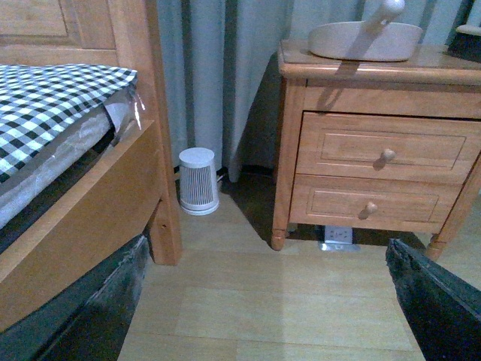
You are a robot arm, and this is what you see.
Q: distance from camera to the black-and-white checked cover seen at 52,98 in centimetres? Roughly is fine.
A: 34 centimetres
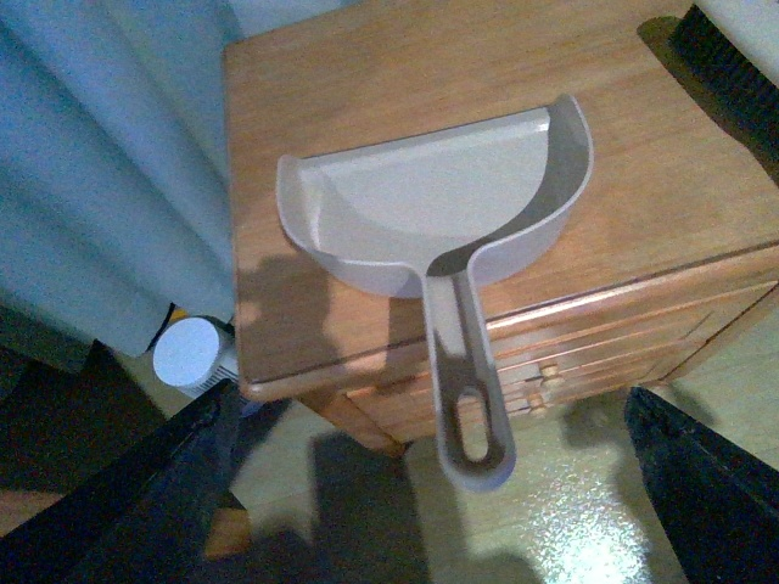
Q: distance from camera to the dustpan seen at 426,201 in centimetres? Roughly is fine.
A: 38 centimetres
